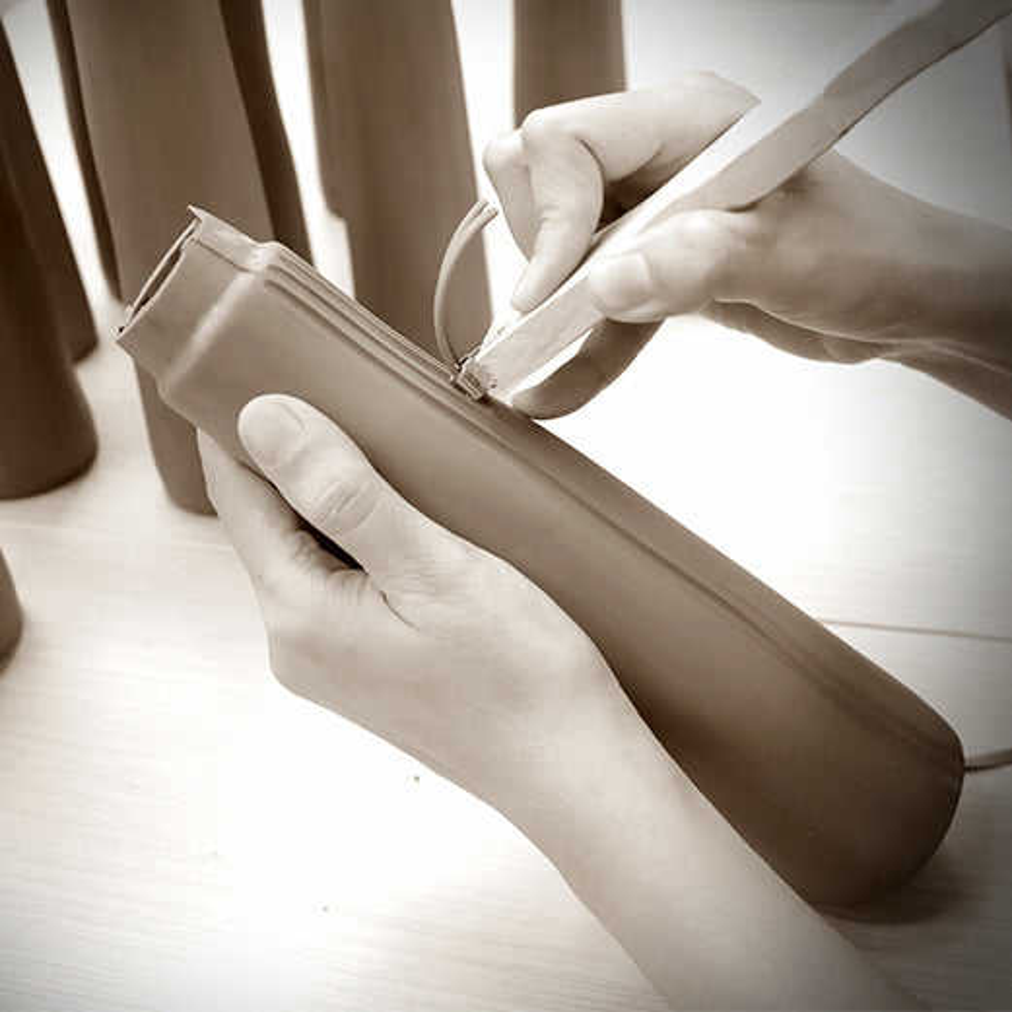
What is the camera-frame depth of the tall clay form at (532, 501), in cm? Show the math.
Opposite edges: (161, 257), (935, 850)
Actual span across the view ≈ 33.1 cm
Span in the image = √((935 − 161)² + (850 − 257)²) = 975 px
Focal length ≈ 1190 px
Distance = focal length × actual span ÷ span in the image = 1190 × 33.1 ÷ 975 = 40.4 cm
